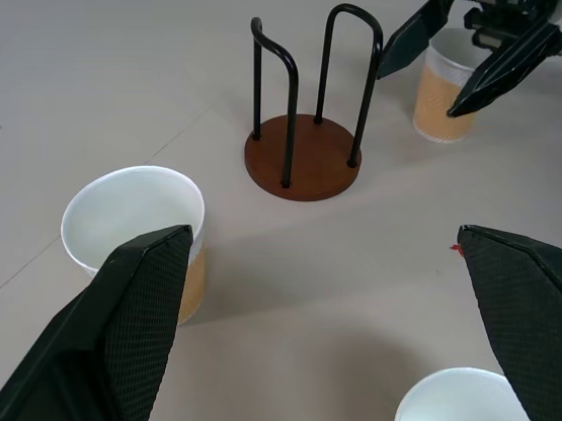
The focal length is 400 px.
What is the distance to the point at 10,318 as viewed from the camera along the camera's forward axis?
268 millimetres

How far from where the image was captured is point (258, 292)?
0.925 ft

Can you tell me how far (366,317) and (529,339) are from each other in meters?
0.204

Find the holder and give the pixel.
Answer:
(302, 158)

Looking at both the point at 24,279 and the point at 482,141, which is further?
the point at 482,141

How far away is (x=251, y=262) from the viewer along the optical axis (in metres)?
0.297

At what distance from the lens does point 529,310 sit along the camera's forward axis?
0.243ft

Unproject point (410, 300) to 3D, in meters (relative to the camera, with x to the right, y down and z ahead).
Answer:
(0.091, 0.063, 0.280)

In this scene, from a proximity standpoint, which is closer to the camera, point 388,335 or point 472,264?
point 472,264

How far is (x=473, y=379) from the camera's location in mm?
163

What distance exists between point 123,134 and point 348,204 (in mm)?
225

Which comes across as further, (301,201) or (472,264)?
(301,201)

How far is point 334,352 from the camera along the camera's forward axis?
0.257m

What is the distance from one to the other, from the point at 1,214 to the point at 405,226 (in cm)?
32.6

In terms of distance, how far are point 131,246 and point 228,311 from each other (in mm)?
201

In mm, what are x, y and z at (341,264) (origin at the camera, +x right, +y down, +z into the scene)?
(45, 40, 297)

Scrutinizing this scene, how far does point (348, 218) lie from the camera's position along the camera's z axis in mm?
324

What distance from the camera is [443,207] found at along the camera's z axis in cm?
32.9
